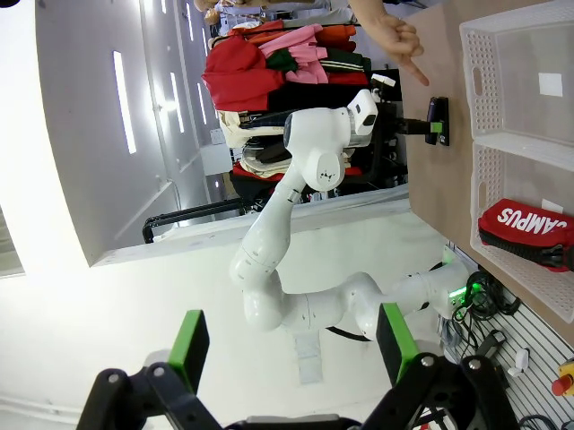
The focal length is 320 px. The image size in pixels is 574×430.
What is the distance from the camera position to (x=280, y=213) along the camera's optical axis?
2.303ft

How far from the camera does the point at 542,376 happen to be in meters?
0.564

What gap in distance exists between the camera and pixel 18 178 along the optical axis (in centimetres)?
160.2

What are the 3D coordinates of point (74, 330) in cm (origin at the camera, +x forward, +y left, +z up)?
(203.5, 165.0, -85.4)

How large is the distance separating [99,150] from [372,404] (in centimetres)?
323.3

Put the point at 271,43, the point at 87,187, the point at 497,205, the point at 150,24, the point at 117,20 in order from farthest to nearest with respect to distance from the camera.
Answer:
the point at 150,24 > the point at 117,20 > the point at 87,187 > the point at 271,43 > the point at 497,205

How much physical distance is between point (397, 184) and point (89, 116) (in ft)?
8.445

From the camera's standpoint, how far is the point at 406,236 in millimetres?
2085

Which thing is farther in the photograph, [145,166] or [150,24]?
[150,24]

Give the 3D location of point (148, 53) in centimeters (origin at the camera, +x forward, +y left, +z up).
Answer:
(357.1, 181.5, 215.6)

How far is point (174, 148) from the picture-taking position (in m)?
4.338

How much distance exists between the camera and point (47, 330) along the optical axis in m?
2.019

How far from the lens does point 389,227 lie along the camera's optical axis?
2046 millimetres

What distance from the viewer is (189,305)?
2.020 meters

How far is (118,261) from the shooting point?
6.326ft

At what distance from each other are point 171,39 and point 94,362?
16.268ft

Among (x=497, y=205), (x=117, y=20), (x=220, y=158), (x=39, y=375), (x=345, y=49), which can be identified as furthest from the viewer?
(x=220, y=158)

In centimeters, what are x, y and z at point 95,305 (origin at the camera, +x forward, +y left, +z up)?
(197.7, 137.0, -61.3)

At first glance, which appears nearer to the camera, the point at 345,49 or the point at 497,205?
the point at 497,205

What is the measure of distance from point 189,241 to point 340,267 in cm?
99.8

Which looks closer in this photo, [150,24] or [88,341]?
[88,341]

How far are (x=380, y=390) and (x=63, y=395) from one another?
9.871 feet

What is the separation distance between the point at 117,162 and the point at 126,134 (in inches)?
15.69
